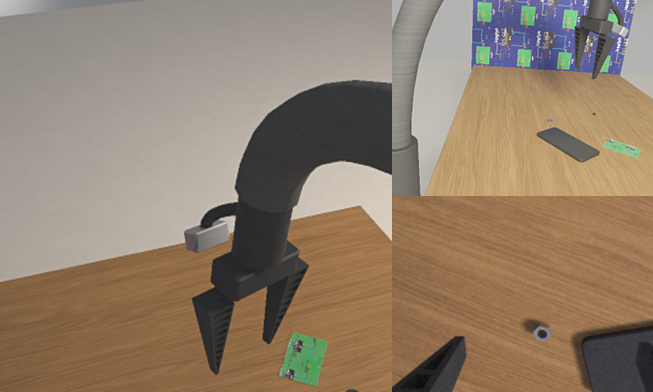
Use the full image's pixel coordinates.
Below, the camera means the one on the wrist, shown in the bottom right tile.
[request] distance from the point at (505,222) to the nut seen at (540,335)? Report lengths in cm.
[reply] 11.8cm
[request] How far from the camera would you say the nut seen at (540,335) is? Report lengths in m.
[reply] 0.303m
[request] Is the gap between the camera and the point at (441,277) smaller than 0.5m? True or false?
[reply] true
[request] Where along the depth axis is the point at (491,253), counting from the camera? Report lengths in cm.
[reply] 28.4cm
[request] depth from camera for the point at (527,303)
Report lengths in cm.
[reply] 29.7cm
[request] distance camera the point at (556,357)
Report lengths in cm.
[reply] 31.5cm
